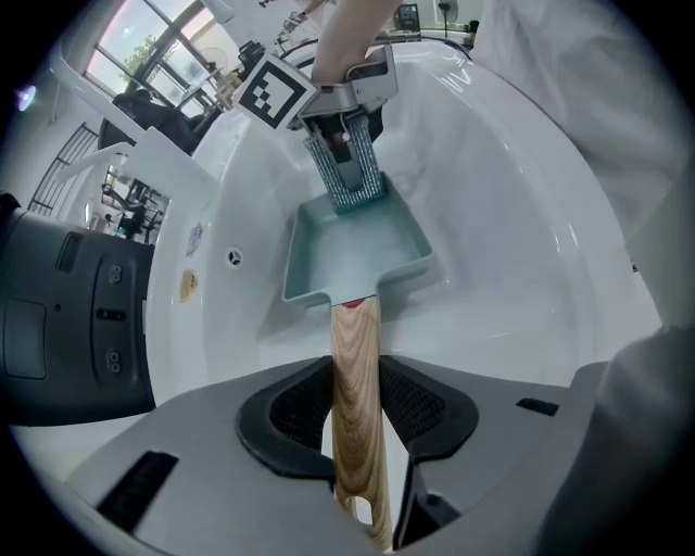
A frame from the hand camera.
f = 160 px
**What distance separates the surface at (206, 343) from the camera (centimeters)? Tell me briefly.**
It's about 12 cm away.

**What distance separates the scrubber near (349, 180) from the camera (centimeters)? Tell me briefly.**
It's about 20 cm away.

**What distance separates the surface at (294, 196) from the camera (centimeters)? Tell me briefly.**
It's about 28 cm away.

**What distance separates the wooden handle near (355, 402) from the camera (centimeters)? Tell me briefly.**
It's about 8 cm away.

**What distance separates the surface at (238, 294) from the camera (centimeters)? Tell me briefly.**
It's about 16 cm away.

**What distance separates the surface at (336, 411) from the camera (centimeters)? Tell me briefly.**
It's about 9 cm away.

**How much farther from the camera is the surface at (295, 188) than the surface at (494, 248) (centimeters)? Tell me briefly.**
It's 13 cm farther away.

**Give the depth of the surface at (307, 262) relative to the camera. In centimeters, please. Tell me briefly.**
The camera is 23 cm from the surface at (307, 262).

